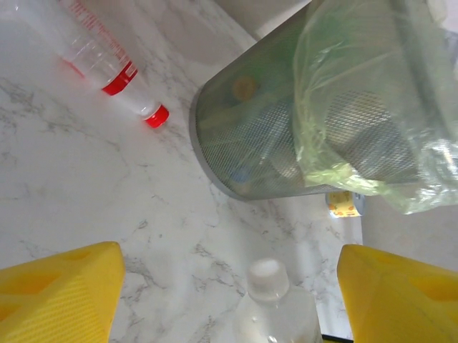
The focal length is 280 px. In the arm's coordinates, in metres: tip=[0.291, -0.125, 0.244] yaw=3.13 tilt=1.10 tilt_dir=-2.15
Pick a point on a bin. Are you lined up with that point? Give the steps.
Bin: pixel (250, 136)
Spot straight below the gripper: (46, 260)
Gap right in the picture: about 0.163 m
Gap up in the picture: about 0.145 m
Picture right, in the arm's axes = (cos(yaw), sin(yaw)) = (cos(3.13), sin(3.13)) = (-1.000, 0.012)
Picture up, in the arm's axes = (-sin(yaw), cos(yaw)) = (-0.012, -1.000)
Move = gap right * picture right + gap up * picture up = 0.163 * (-1.000, 0.012) + 0.145 * (-0.012, -1.000) = (-0.165, -0.143) m
Goal = tip + move = (0.291, -0.125) + (-0.165, -0.143) = (0.126, -0.268) m
Distance to move = sqrt((-0.165)^2 + (-0.143)^2) = 0.218 m
Lined up (within 0.02 m)? 0.218 >= 0.02, so no
